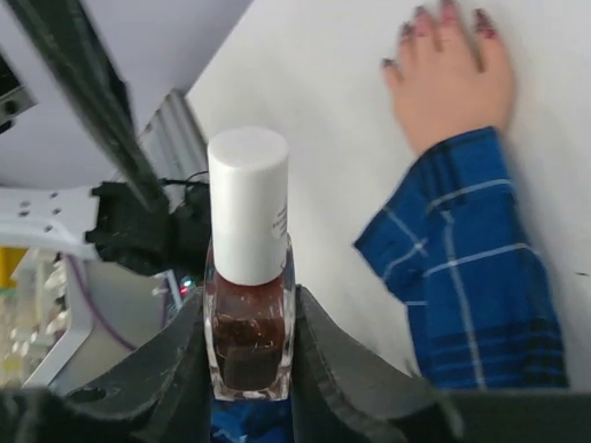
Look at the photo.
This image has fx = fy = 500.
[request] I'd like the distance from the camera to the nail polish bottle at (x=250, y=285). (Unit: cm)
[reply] That's 10.8 cm.
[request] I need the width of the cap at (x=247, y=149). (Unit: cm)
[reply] 1.5 cm
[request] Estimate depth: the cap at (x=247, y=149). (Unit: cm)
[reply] 9.2 cm, roughly.
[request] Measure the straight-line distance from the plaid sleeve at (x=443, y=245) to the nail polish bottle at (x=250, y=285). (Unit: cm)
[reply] Roughly 24.2 cm in a straight line.
